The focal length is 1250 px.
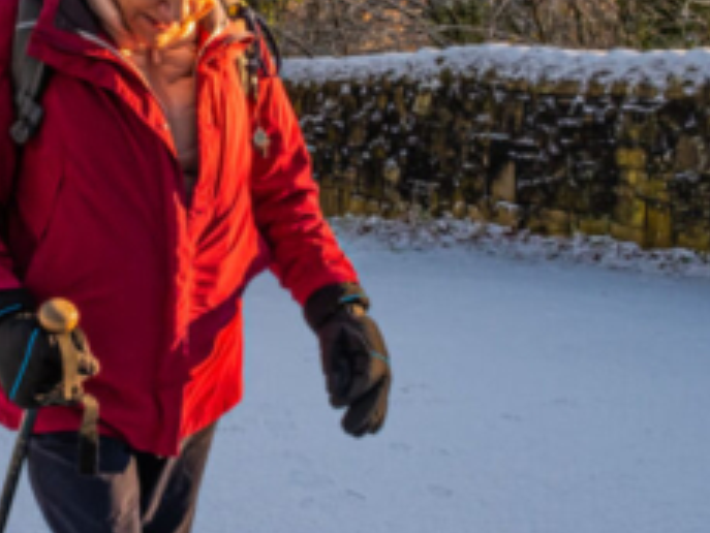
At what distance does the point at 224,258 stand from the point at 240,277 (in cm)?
8

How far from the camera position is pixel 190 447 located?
240cm

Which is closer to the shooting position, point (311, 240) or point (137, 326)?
point (137, 326)

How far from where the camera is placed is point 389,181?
32.1ft

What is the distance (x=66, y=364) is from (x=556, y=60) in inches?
272

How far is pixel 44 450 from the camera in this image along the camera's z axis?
2.23 m

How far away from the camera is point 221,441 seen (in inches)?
189

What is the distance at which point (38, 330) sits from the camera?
6.62ft

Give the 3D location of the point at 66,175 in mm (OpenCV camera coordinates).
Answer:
(-509, -161, 2148)

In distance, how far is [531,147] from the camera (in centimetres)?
864

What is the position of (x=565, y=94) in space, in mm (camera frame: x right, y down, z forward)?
(1347, -1126, 8352)

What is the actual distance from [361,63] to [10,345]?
827 centimetres

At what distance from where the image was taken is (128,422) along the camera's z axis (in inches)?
87.9

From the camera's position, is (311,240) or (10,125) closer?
(10,125)

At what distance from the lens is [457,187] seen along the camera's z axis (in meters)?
9.25

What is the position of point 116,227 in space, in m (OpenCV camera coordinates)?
(-0.42, -0.07, 2.17)

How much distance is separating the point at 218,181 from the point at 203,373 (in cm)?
37

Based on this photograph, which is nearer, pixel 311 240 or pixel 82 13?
pixel 82 13

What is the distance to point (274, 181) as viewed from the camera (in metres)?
2.59

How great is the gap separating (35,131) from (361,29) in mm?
11433

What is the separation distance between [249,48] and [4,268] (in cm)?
70
